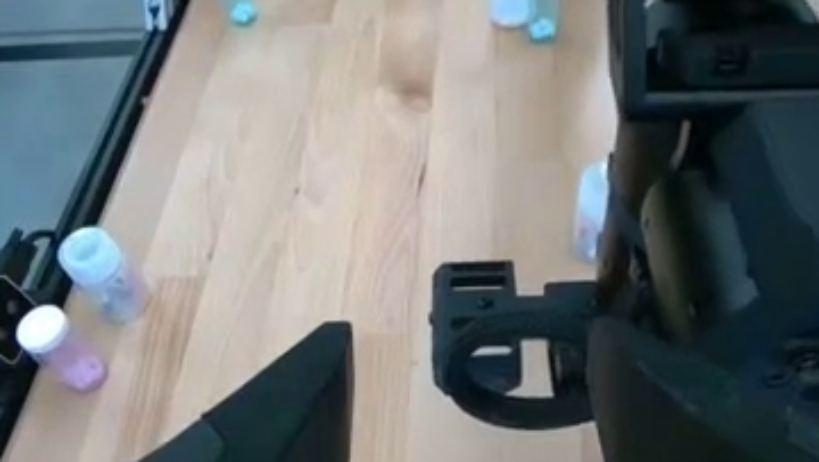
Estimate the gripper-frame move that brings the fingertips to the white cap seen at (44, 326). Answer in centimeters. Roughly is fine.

Left 22 cm, down 14 cm and forward 26 cm.

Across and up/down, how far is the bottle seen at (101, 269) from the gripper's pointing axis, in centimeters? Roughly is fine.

Left 20 cm and down 12 cm.

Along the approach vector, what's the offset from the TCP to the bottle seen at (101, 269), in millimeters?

About 302 mm.

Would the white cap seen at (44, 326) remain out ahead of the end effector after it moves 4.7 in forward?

Yes.

